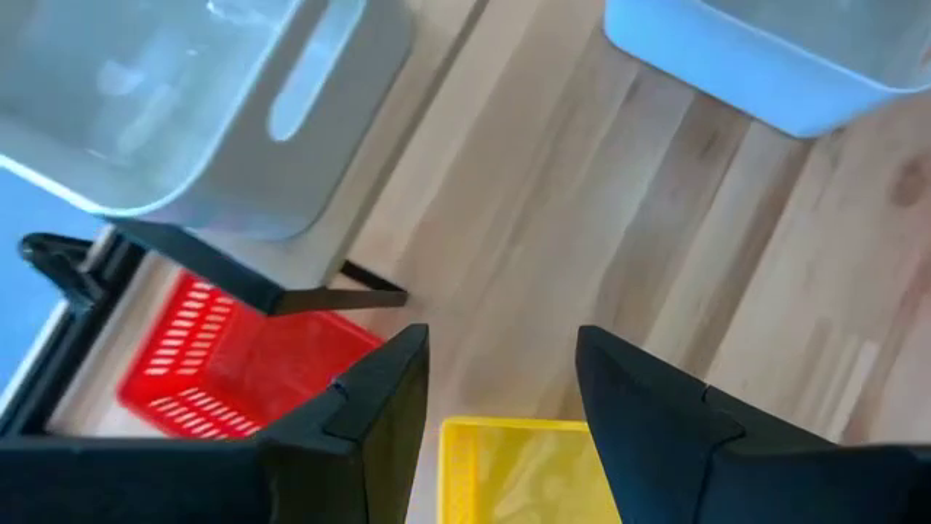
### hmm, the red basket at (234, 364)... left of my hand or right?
left

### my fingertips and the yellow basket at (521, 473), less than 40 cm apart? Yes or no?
yes

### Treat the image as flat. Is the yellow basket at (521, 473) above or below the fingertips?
below

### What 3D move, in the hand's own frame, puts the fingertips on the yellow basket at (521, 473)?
2.4 cm right; 18.4 cm down; 15.3 cm forward

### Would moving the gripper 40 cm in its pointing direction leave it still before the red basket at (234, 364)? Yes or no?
no

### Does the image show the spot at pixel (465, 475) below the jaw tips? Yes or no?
yes

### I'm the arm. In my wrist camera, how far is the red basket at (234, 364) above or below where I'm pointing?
13.0 cm down

